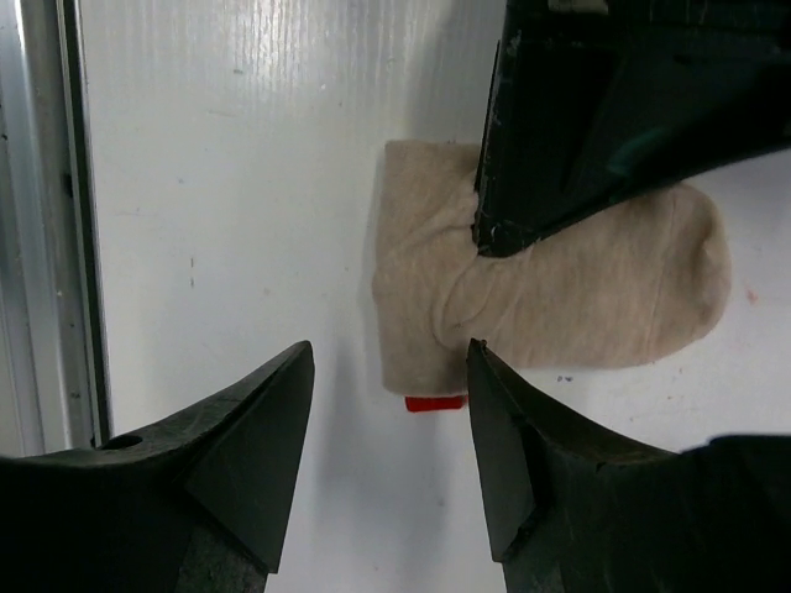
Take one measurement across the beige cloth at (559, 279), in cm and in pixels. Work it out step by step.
Physical size ≈ 12.2 cm
Edges: (377, 265), (728, 293)
Apparent size = √((728 - 377)² + (293 - 265)²) = 352 px
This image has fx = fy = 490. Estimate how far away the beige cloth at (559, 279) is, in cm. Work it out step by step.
Depth = focal length · physical size / apparent size = 490 · 12.2 / 352 = 17.0 cm
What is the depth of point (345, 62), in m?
0.161
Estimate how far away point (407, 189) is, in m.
0.154
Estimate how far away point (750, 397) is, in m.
0.200
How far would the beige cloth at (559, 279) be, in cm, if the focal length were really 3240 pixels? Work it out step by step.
Depth = focal length · physical size / apparent size = 3240 · 12.2 / 352 = 112.3 cm
